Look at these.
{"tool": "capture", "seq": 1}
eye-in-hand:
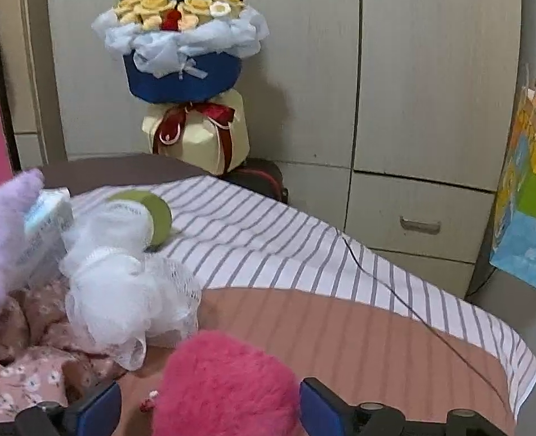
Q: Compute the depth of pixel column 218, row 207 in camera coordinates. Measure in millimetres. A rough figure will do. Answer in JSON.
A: {"result_mm": 383}
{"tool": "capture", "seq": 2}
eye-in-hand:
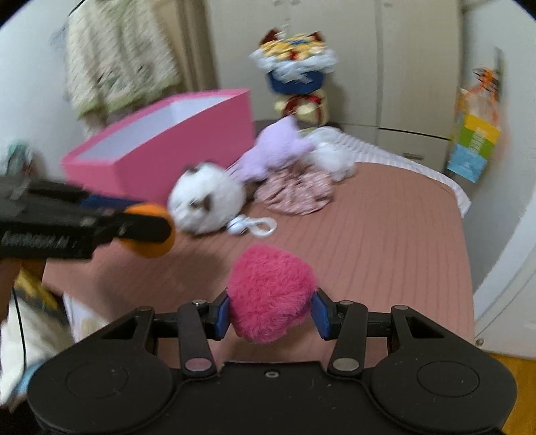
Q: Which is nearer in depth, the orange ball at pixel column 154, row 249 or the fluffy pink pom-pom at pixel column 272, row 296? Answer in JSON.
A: {"result": "fluffy pink pom-pom"}
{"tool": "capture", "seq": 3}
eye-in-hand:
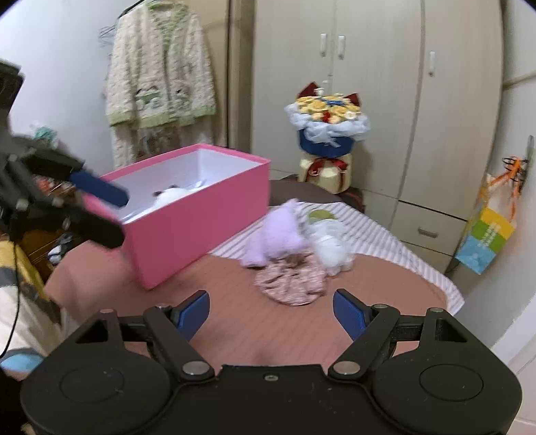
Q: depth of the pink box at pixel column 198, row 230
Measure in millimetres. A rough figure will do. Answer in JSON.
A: {"result_mm": 363}
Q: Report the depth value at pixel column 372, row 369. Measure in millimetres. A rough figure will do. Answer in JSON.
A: {"result_mm": 55}
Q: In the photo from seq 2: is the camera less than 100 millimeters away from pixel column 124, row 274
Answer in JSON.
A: {"result": false}
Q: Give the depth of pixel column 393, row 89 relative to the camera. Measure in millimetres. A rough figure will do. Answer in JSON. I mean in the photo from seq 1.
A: {"result_mm": 825}
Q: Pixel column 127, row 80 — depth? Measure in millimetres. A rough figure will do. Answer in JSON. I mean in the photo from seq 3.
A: {"result_mm": 858}
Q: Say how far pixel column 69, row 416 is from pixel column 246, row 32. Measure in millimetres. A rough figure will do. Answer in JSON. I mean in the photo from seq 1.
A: {"result_mm": 624}
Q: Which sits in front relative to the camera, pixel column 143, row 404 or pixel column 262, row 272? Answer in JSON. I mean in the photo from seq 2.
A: {"result": "pixel column 143, row 404"}
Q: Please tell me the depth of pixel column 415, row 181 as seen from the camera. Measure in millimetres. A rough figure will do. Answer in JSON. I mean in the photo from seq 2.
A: {"result_mm": 336}
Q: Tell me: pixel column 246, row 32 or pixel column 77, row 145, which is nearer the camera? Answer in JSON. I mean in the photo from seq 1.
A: {"result": "pixel column 246, row 32"}
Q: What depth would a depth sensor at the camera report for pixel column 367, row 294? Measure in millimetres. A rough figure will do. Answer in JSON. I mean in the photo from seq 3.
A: {"result_mm": 331}
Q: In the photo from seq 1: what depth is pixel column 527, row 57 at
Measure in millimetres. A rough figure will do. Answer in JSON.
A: {"result_mm": 743}
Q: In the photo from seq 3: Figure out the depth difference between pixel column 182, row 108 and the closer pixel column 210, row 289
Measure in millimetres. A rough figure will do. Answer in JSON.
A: {"result_mm": 803}
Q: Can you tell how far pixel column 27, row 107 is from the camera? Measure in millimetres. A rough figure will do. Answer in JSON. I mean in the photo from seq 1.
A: {"result_mm": 1071}
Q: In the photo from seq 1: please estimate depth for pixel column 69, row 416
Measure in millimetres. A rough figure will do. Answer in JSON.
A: {"result_mm": 90}
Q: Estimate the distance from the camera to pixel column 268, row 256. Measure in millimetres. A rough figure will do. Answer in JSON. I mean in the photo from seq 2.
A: {"result_mm": 135}
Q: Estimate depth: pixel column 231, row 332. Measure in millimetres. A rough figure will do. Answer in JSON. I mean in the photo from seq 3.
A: {"result_mm": 271}
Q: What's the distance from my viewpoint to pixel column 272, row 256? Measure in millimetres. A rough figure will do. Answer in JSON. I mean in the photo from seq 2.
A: {"result_mm": 135}
